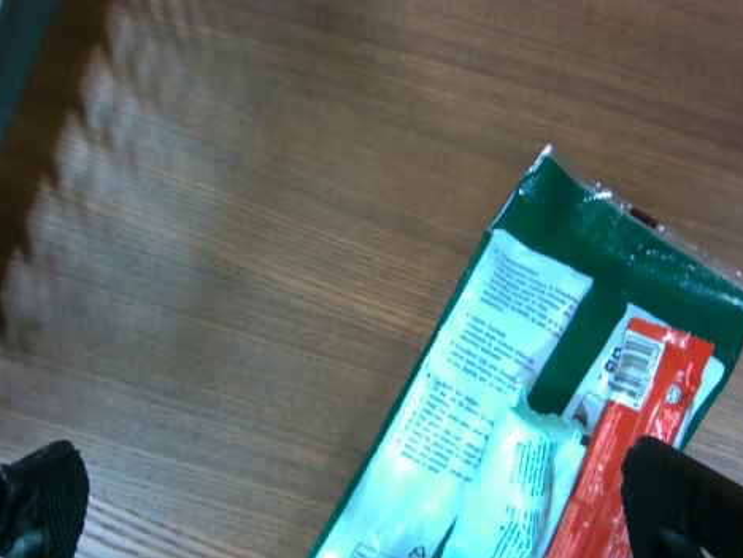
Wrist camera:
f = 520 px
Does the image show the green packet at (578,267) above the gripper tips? yes
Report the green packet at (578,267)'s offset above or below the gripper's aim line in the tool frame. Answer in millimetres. down 26 millimetres
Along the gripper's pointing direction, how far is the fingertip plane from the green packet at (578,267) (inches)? ~6 inches
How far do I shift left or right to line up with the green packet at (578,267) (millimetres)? right 105 millimetres
